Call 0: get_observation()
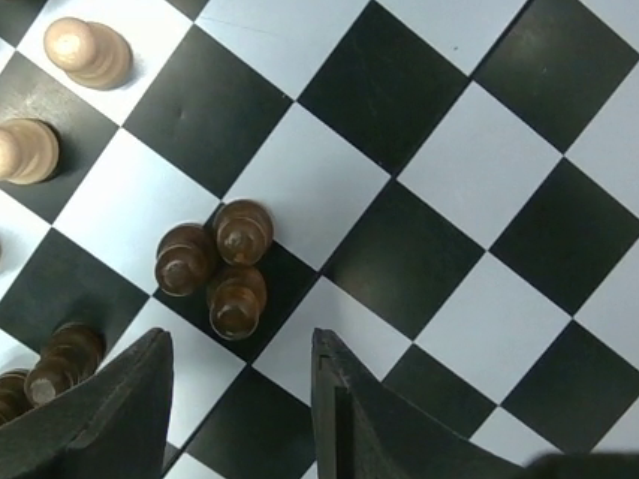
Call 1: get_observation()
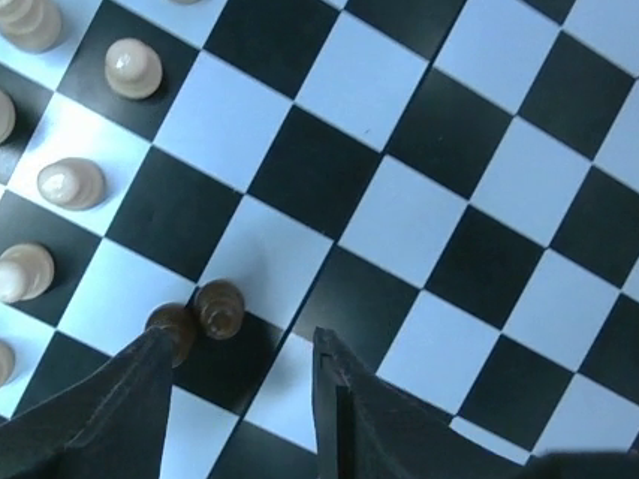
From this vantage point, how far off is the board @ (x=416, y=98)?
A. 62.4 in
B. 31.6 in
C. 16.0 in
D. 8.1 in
D.

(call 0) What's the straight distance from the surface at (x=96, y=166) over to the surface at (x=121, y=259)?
1.0 in

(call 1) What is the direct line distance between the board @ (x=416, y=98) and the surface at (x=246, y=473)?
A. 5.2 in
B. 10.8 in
A.

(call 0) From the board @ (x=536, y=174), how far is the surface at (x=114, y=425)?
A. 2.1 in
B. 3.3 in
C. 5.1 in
C.

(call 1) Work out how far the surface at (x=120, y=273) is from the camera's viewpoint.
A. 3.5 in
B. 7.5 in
B.

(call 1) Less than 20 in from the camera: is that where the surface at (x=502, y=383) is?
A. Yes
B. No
A.

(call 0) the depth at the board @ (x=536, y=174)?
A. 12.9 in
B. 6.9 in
B.

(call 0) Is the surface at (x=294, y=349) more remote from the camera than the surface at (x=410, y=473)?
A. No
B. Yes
B.

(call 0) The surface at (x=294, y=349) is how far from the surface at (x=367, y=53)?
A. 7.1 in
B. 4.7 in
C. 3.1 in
C.

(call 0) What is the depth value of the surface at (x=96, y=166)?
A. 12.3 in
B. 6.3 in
B.

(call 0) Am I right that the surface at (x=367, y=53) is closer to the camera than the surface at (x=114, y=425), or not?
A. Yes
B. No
B.

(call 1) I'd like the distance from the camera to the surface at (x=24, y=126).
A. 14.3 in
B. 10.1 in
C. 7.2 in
C.

